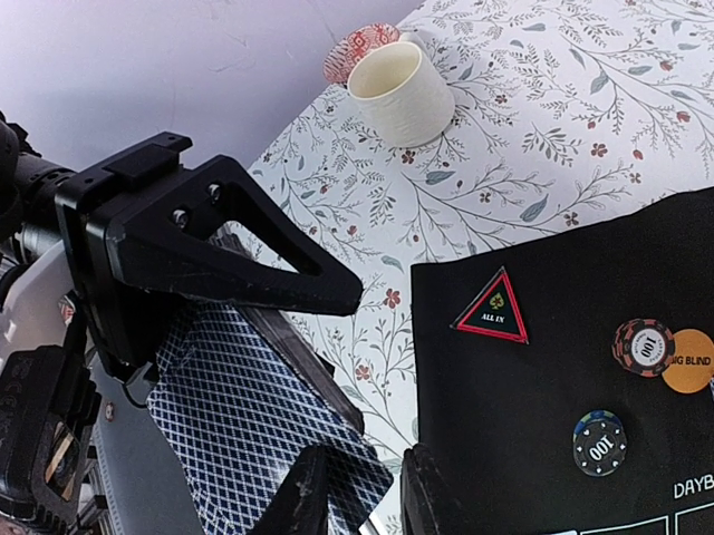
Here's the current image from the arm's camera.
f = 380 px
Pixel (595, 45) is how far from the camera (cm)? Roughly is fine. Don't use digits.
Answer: Thirty-three centimetres.
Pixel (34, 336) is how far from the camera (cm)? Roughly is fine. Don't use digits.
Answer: Nine centimetres.
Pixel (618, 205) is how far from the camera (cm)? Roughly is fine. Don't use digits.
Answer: Twenty-eight centimetres.
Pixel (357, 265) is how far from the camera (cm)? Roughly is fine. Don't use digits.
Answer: Forty centimetres.
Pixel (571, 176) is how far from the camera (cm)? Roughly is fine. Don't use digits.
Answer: Thirty-one centimetres.
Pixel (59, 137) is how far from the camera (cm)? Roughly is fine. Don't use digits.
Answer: Forty-four centimetres.
